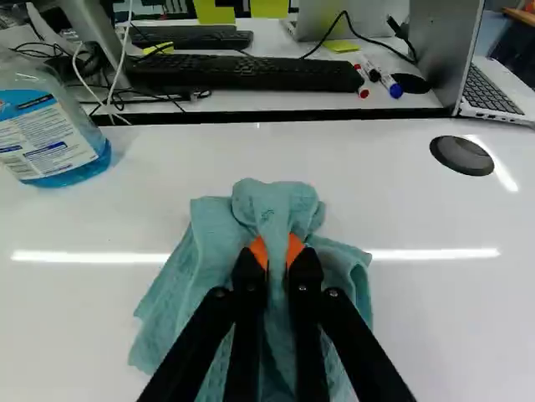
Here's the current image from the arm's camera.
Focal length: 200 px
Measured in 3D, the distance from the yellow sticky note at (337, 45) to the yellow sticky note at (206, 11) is 335 millimetres.
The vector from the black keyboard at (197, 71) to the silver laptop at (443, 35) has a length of 430 millimetres.
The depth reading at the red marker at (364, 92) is 368 millimetres.
